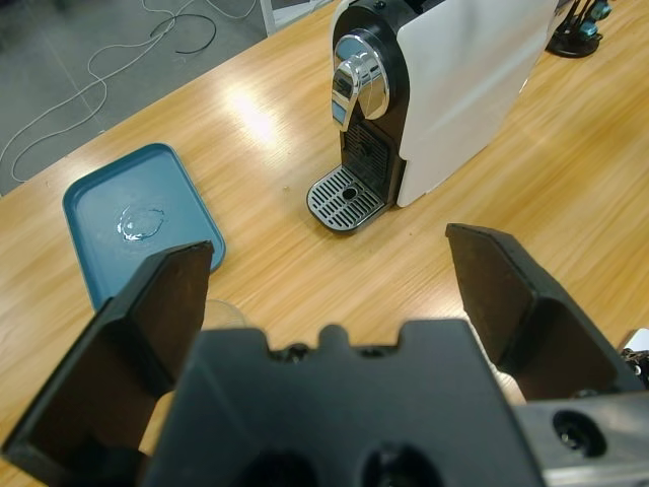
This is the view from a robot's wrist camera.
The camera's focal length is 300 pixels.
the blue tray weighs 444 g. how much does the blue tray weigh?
444 g

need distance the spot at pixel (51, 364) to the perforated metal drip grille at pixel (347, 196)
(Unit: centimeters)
~40.3 centimeters

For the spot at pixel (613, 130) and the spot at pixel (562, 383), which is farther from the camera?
the spot at pixel (613, 130)

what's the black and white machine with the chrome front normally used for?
it's used for making coffee.

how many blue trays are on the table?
just one

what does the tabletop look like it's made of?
light wood or wood laminate

